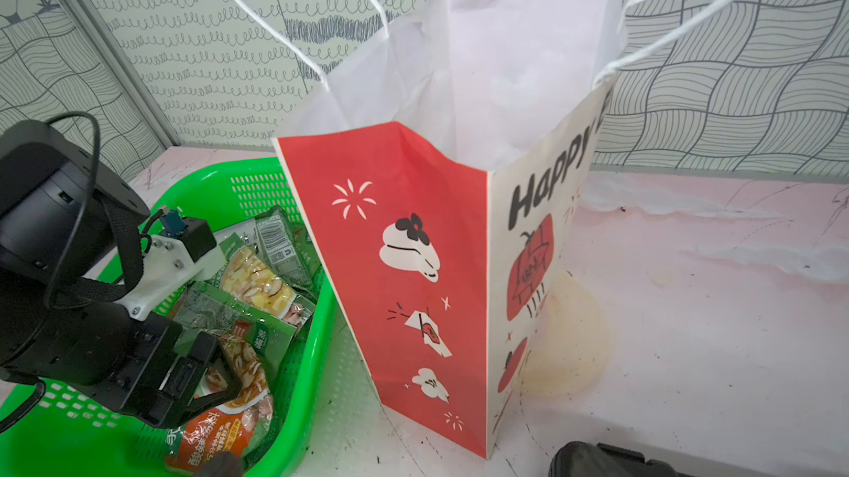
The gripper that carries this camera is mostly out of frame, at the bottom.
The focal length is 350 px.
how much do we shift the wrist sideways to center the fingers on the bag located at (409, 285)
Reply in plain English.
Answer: About 0.3 cm right.
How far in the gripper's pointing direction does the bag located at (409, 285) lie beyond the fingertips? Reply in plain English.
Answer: Around 11.9 cm to go.
